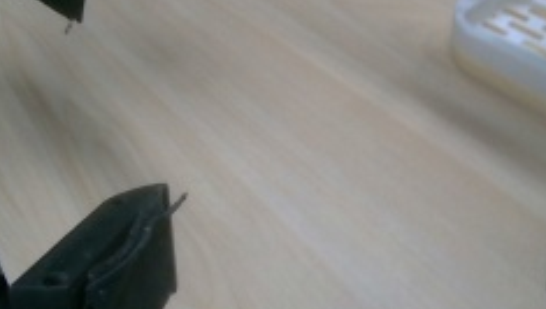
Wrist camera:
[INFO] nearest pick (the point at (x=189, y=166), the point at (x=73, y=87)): The point at (x=189, y=166)
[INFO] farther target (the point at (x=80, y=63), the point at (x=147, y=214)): The point at (x=80, y=63)
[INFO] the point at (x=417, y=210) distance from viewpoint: 21.5 cm
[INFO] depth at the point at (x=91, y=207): 25.2 cm
